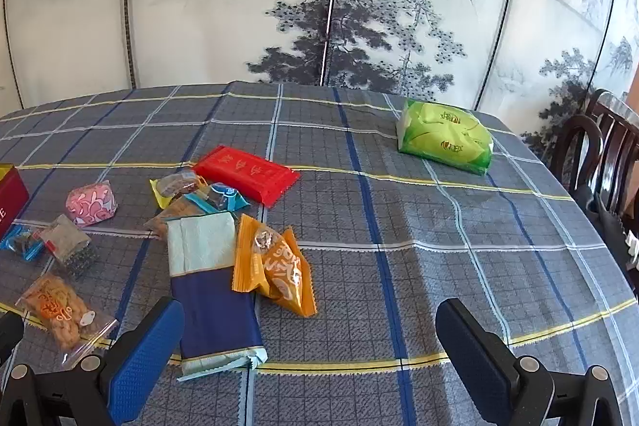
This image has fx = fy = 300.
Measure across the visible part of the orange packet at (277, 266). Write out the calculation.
True size ≈ 5.5 cm
Endpoints: (268, 297), (289, 227)
Size in the image = √((289 - 268)² + (297 - 227)²) = 73 px
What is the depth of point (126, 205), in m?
0.269
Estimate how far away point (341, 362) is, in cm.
18.2
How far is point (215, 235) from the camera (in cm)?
21.2
